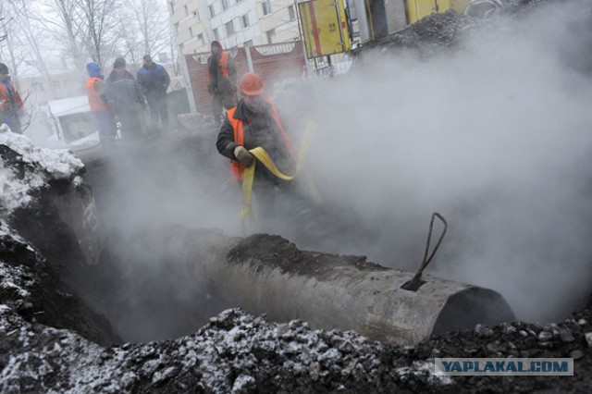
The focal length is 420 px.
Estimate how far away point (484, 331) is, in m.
1.915
